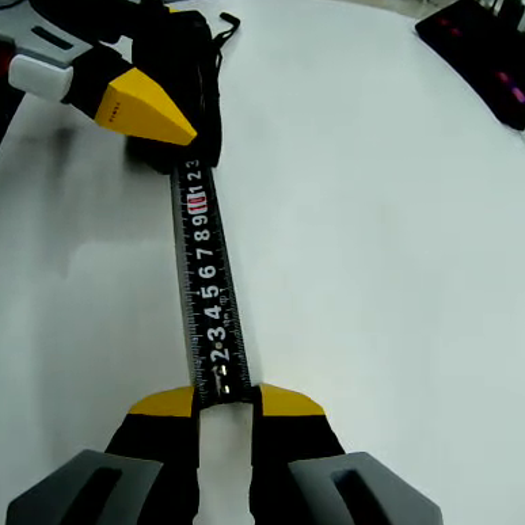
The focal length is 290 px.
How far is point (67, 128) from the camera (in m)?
0.213
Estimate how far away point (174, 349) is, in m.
0.136
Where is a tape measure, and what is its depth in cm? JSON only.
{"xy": [221, 380], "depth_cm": 10.8}
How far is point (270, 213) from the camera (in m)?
0.161
